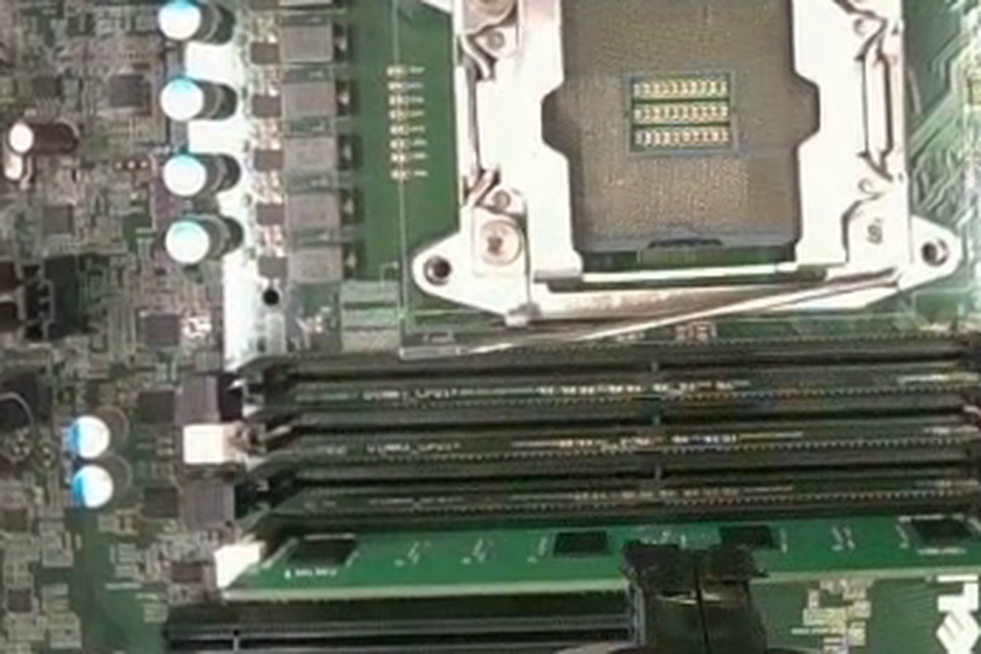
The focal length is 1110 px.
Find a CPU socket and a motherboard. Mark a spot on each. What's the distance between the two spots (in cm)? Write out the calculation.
CPU socket: pixel (680, 83), depth ≈ 20.9 cm
Motherboard: pixel (587, 97), depth ≈ 20.8 cm
Difference in the image plane ≈ 1.8 cm
Depth difference = 20.9 − 20.8 = 0.1 cm
Total distance = √(difference in the image plane² + depth difference²) = √(1.8² + 0.1²) = 1.8 cm
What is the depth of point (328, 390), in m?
0.21
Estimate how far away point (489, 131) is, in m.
0.21
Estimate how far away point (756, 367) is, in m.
0.21
